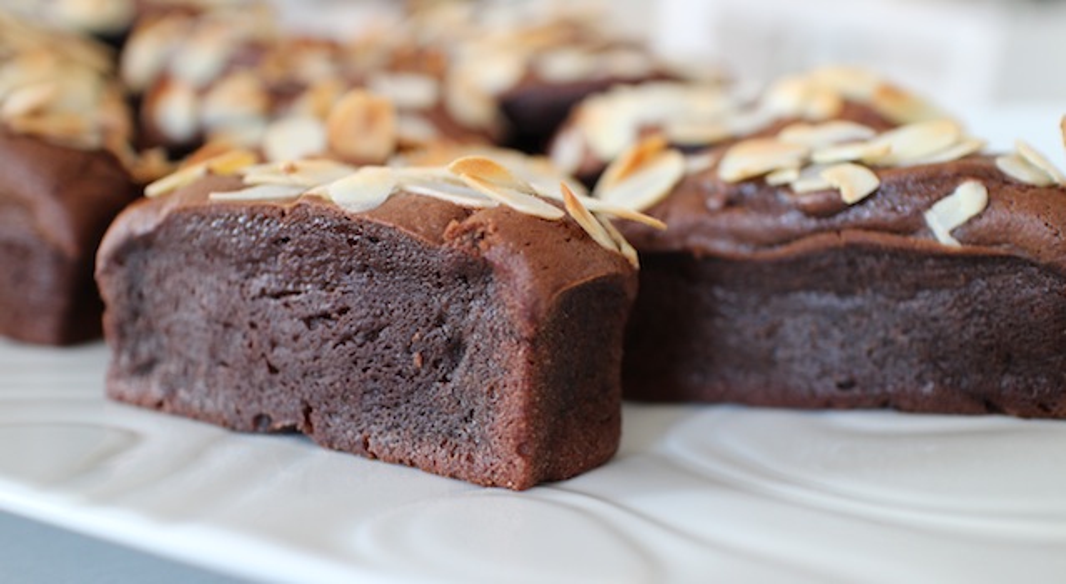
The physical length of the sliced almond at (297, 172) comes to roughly 1.7 cm.
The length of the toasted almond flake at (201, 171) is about 1.8 cm.
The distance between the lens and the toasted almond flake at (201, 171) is 26.9 cm.
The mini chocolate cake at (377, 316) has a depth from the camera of 24.7 cm.
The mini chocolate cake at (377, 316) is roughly 4.0 cm across.
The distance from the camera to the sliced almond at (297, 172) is 26.1 cm.
